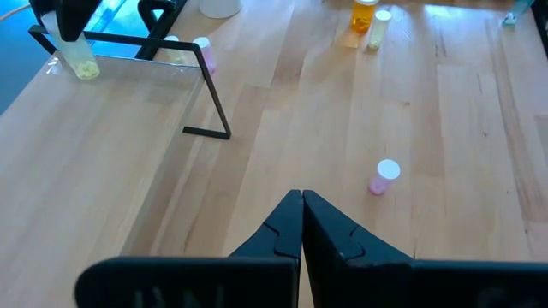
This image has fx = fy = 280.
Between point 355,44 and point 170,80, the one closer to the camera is point 170,80.
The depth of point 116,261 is 3.5 cm.
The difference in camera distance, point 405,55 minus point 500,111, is 6.8 cm.
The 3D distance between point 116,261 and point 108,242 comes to 23.2 cm.
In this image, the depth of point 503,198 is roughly 37.3 cm.
